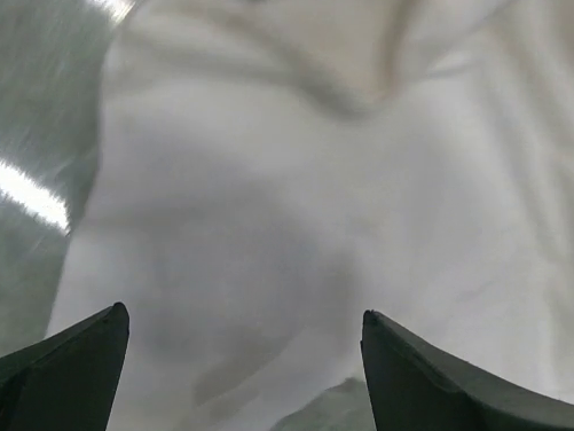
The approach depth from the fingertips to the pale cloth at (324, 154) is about 0.084 metres.
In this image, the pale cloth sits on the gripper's right.
